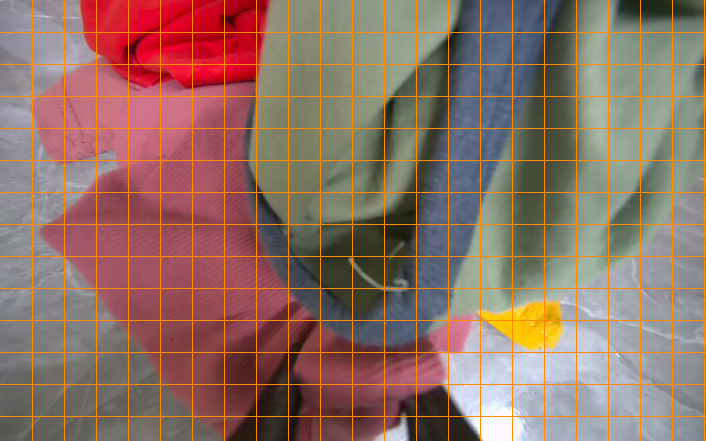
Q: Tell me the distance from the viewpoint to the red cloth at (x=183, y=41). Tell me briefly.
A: About 15.1 cm from the camera.
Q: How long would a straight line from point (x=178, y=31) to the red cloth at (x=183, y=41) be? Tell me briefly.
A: approx 0.5 cm
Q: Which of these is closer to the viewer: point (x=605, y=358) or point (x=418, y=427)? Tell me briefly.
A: Should be point (x=418, y=427).
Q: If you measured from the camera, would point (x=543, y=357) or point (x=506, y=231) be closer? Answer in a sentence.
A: It's point (x=506, y=231).
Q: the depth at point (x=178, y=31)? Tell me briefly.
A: 14.7 cm from the camera.
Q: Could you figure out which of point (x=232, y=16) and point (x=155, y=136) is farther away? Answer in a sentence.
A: Point (x=232, y=16) is the more distant one.
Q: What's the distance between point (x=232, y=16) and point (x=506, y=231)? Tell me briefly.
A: 18.5 cm or so.
